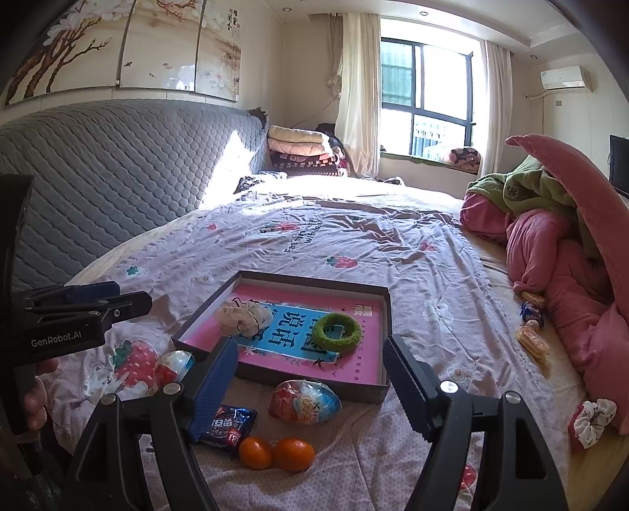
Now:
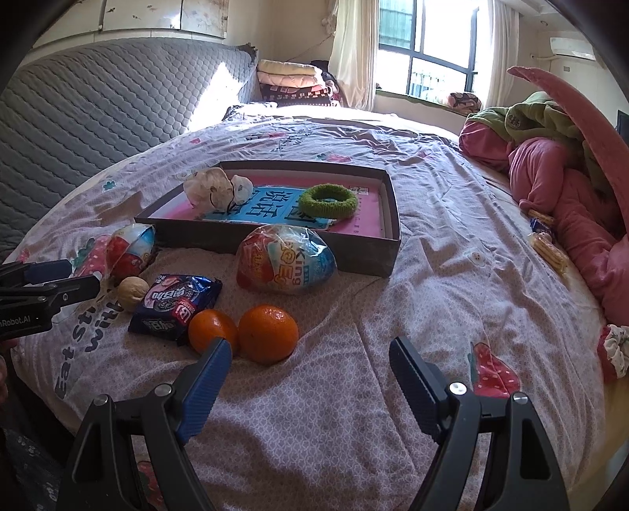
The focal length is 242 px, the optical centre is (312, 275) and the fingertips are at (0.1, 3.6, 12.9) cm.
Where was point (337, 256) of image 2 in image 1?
[342, 397]
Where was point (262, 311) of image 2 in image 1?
[290, 443]
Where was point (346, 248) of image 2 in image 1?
[348, 390]
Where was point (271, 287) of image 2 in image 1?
[296, 422]
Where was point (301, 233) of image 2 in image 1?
[317, 388]
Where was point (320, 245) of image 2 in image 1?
[330, 395]
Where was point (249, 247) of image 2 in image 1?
[279, 399]
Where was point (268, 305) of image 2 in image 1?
[294, 438]
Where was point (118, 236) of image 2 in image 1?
[165, 366]
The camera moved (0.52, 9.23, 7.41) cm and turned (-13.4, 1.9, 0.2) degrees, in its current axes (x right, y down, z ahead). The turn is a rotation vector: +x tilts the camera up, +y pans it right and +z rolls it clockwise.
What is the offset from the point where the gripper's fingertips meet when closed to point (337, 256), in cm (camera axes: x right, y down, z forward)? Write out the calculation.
Match in image 1: (342, 397)
Lens distortion: too large to triangulate
Depth ≈ 21.0 cm
Right of the camera = (x − centre x) × depth ÷ focal length = (337 − 312) × 21.0 ÷ 242 = 2.2 cm
Down from the camera = (y − centre y) × depth ÷ focal length = (256 − 275) × 21.0 ÷ 242 = -1.6 cm
Offset = (right, down, depth) − fingertips = (2.2, -1.6, 21.0) − (0.1, 3.6, 12.9) = (2.1, -5.2, 8.1) cm
Between the fingers? no
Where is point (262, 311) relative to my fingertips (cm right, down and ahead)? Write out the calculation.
Match in image 1: (290, 443)
Lens distortion: too large to triangulate
Depth ≈ 15.2 cm
Right of the camera ≈ -3.2 cm
Down from the camera ≈ 2.4 cm
Offset = (right, down, depth) − fingertips = (-3.2, 2.4, 15.2) − (0.1, 3.6, 12.9) = (-3.3, -1.2, 2.3) cm
Between the fingers? no
